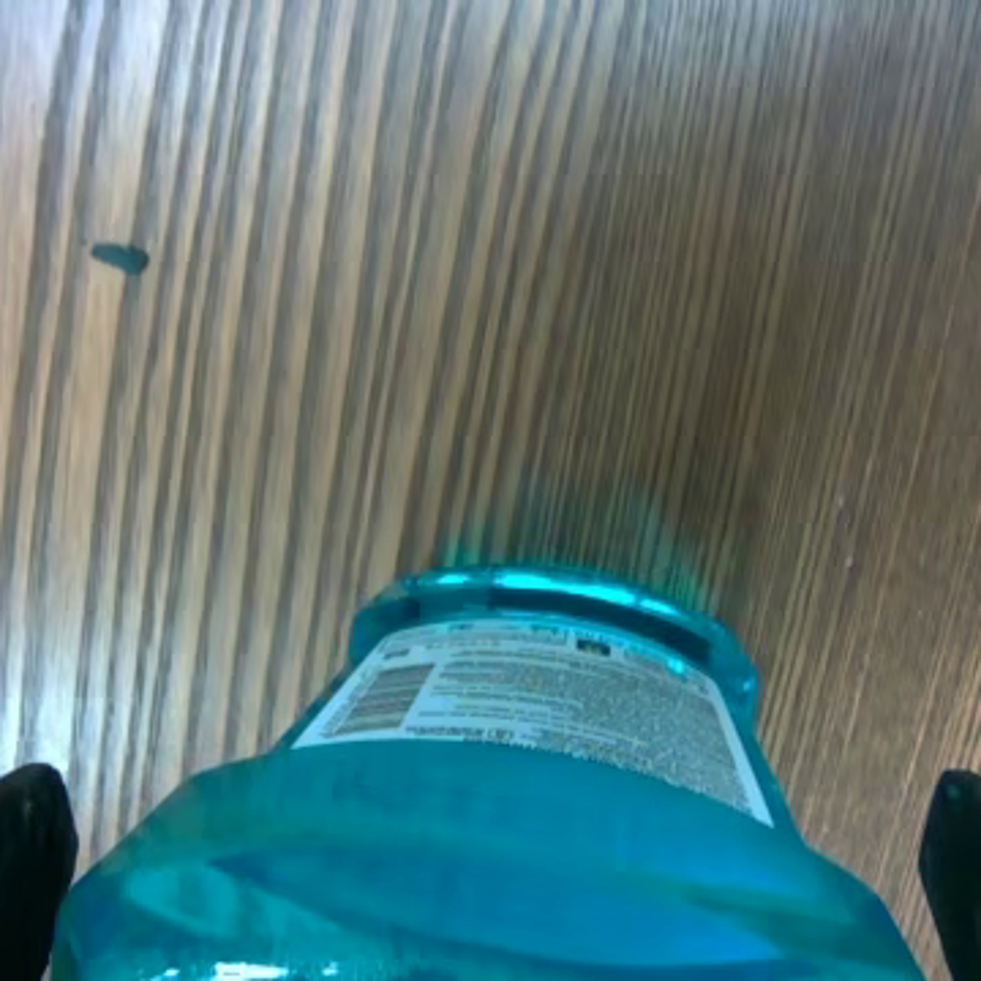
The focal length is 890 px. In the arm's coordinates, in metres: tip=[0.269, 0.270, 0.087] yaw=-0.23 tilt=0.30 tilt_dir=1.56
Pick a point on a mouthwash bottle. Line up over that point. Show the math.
Mouthwash bottle: at (510, 818)
Spot straight below the gripper: (522, 637)
Error right in the image ≈ 0.002 m
Error up in the image ≈ 0.008 m (measured parallel to the ground, though from here the point appears below the landing spot)
Image right, in the arm's axes = (cos(yaw), sin(yaw)) = (cos(-0.23), sin(-0.23)) = (0.974, -0.228)
Image up, in the arm's axes = (-sin(yaw), cos(yaw)) = (0.228, 0.974)
Move = error right * image right + error up * image up = 0.002 * (0.974, -0.228) + 0.008 * (0.228, 0.974) = (0.004, 0.007) m
Target = tip + move = (0.269, 0.270) + (0.004, 0.007) = (0.273, 0.277) m
Length of the move = sqrt(0.004^2 + 0.007^2) = 0.008 m
Lined up already (within 0.02 m)? 0.008 < 0.02, so yes
